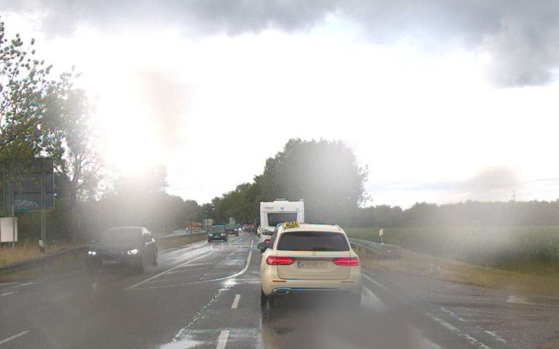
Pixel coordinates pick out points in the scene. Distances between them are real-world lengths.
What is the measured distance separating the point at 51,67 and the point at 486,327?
33781 mm

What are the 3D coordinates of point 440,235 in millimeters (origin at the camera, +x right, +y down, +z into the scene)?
(10474, 3785, 51869)

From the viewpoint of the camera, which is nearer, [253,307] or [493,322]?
[493,322]

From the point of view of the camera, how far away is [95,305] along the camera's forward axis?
15130 millimetres

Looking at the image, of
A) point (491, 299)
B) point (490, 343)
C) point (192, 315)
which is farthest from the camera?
point (491, 299)

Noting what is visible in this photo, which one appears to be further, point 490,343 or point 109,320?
point 109,320

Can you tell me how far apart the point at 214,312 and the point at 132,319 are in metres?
1.51

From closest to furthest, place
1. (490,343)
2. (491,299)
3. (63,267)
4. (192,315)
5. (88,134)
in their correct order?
1. (490,343)
2. (192,315)
3. (491,299)
4. (63,267)
5. (88,134)

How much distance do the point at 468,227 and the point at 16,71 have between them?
1148 inches

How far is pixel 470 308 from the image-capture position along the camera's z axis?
1428 cm

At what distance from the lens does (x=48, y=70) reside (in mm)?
39658

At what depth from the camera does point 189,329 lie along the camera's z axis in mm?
11264

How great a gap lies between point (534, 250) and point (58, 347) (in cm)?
2701

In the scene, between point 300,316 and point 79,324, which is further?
point 300,316

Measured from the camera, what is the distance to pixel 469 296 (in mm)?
16965

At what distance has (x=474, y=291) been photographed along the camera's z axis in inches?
737

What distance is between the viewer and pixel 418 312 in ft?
44.0

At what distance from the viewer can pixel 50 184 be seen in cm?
4311

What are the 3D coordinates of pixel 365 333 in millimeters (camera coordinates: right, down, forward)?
(1191, 2102, 10992)

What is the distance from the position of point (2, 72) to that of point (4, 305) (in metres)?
26.1

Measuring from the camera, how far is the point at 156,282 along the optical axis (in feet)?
69.0

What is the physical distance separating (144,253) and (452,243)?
27411 millimetres

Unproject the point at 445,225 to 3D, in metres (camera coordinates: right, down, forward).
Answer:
(12.84, 3.77, 61.71)
